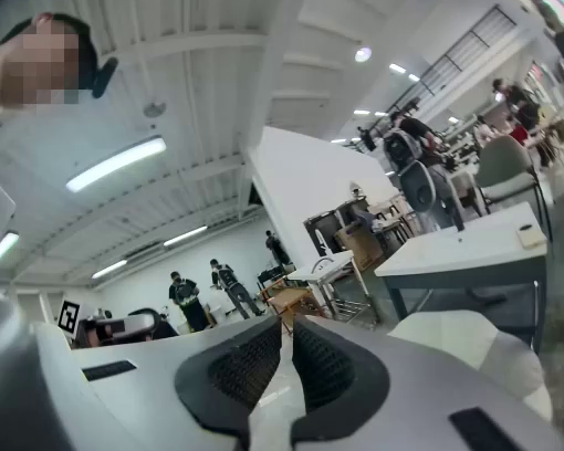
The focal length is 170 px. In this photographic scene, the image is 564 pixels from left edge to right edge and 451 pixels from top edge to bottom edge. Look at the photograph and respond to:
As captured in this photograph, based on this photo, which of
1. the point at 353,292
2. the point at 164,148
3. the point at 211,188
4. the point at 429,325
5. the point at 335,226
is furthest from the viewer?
the point at 211,188

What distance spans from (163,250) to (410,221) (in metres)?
5.908

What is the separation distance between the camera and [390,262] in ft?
2.655

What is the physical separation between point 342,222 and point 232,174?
2.363 metres

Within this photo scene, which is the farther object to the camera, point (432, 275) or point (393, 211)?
point (393, 211)

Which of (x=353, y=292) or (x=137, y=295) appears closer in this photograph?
(x=353, y=292)

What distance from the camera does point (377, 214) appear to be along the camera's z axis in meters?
2.580

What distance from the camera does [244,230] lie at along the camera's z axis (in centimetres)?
502.0

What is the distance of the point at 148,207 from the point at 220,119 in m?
2.266

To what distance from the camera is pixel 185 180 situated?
2.547 metres

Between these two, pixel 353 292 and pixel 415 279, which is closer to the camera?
pixel 415 279

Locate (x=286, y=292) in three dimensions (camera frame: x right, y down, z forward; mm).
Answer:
(54, 750, 1785)

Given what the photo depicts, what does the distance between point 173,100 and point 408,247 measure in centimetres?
250.2

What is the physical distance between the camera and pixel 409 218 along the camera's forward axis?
8.029ft

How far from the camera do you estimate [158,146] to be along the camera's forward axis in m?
1.507

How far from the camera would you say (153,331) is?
970 mm

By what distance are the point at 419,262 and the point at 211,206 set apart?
4.396m

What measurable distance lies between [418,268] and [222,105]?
8.104ft

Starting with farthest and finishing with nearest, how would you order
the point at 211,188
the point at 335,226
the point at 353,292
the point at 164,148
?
the point at 211,188 > the point at 335,226 > the point at 353,292 > the point at 164,148

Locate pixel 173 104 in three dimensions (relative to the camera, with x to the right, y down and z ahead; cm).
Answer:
(-119.9, -133.2, 141.9)

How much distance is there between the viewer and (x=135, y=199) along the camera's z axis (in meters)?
2.268

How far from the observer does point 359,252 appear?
2387 millimetres

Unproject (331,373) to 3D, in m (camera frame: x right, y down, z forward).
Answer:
(0.024, 0.073, 0.064)
